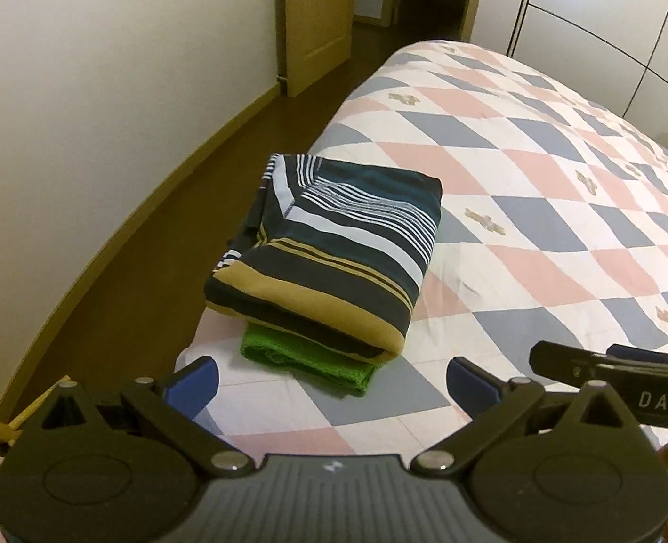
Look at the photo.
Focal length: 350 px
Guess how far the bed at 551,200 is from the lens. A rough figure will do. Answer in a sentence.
The bed at 551,200 sits about 62 centimeters away.

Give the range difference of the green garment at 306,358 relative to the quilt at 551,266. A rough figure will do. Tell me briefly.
Around -16 centimeters, I think.

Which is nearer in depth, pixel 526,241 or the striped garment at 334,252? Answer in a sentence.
It's the striped garment at 334,252.

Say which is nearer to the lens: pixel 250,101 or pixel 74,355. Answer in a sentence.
Pixel 74,355 is nearer.

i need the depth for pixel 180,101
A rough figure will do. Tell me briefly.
Roughly 129 centimeters from the viewpoint.

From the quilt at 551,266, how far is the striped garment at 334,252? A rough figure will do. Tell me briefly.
Just about 42 centimeters.

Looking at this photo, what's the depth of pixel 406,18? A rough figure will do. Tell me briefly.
Around 311 centimeters.

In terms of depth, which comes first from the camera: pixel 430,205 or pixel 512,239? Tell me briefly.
Going with pixel 430,205.

